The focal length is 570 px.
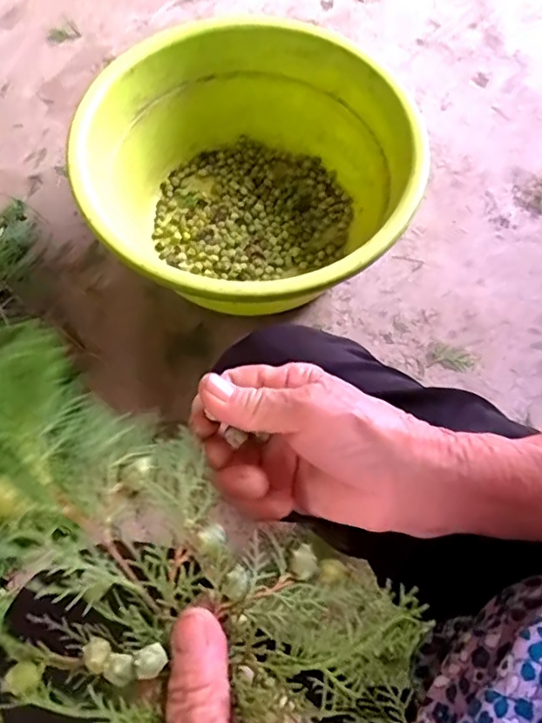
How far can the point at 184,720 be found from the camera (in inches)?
8.04

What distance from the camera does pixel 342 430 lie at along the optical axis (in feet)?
0.850

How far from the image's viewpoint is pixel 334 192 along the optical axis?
2.993 ft

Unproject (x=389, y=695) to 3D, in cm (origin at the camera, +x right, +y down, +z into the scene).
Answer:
(5.7, 16.1, 27.2)

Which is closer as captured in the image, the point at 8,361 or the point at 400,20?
the point at 8,361

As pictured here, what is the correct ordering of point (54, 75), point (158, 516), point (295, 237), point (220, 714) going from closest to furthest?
1. point (220, 714)
2. point (158, 516)
3. point (295, 237)
4. point (54, 75)

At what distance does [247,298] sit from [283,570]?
42.4 cm

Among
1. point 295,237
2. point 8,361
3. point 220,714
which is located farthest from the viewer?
point 295,237

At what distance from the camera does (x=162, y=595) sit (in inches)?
9.15

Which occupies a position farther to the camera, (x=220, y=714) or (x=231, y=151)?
(x=231, y=151)

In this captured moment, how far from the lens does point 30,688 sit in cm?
21.7

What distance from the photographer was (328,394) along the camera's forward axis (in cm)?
27.0

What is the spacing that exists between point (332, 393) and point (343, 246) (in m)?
0.645

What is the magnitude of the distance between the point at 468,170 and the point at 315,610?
34.44 inches

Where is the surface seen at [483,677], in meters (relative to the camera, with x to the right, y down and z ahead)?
(0.108, 0.161, 0.290)

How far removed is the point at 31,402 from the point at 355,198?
0.564 metres

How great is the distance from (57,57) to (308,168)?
504 mm

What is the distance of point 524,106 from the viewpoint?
1.002 m

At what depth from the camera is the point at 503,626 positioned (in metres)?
0.294

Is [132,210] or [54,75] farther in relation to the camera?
[54,75]

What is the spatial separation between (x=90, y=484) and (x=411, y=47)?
1086 millimetres

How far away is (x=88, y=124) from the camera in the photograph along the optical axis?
0.696m

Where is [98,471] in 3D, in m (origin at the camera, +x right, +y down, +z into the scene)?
(-0.077, 0.050, 0.255)
